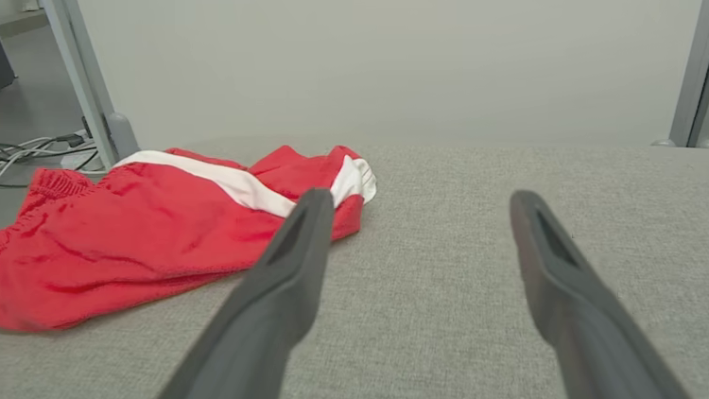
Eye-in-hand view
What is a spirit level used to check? It checks whether a surface is perfectly horizontal or vertical.
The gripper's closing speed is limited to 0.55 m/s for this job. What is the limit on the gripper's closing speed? 0.55 m/s
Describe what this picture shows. A gripper's two dark fingers reach over a grey fabric-like surface with a crumpled red and white garment on it, in front of a pale panel.
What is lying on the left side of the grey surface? A red and white garment
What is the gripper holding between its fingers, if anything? The gripper is not holding anything.
Is it the point at (369, 173) or the metal frame leg at (58, 7) that's farther from the camera? metal frame leg at (58, 7)
